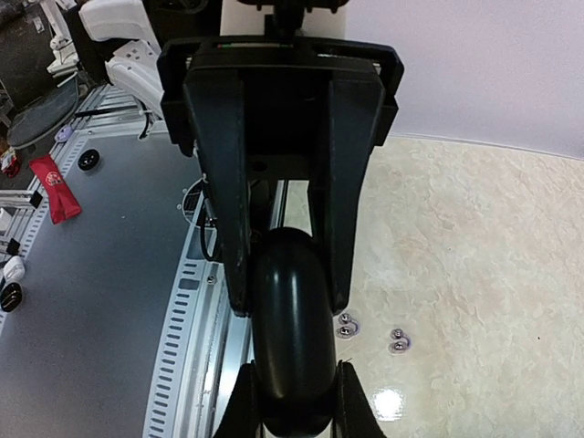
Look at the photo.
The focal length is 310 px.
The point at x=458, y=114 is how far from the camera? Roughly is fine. About 50 centimeters.
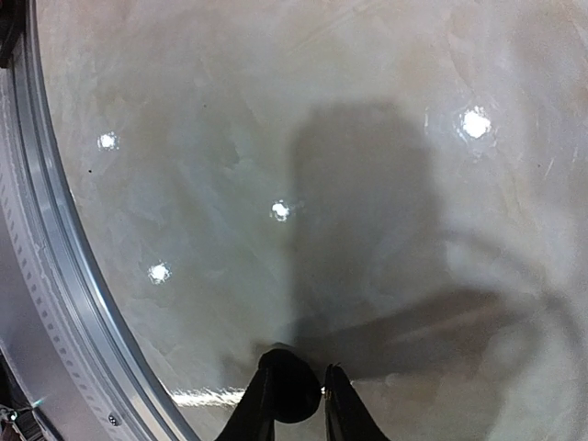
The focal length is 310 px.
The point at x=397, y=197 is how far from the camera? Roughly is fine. About 8 centimeters.
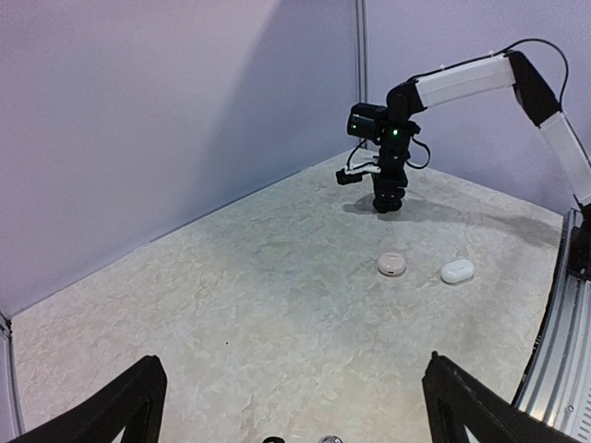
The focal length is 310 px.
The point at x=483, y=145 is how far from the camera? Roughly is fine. About 77 centimeters.
